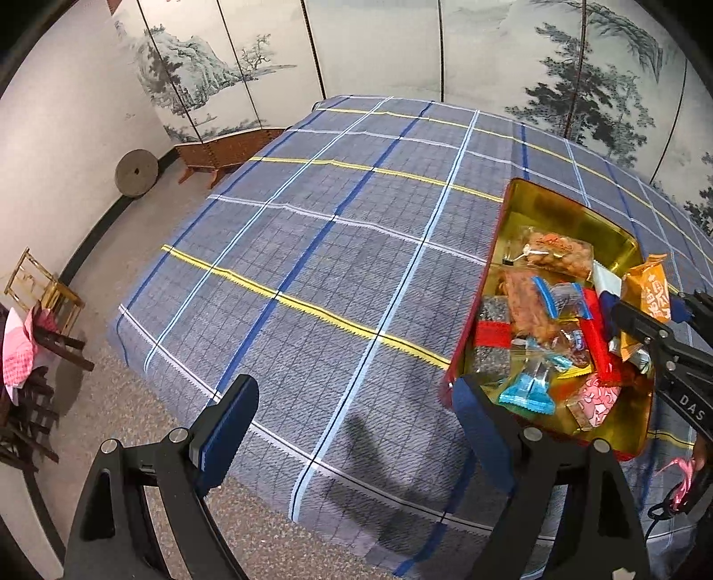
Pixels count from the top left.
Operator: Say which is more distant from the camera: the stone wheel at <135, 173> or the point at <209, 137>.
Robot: stone wheel at <135, 173>
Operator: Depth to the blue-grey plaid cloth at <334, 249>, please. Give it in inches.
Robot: 10.6
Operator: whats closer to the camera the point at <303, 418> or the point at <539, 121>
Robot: point at <303, 418>
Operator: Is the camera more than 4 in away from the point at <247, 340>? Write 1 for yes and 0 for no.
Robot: 1
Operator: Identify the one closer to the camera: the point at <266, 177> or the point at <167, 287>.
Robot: point at <167, 287>
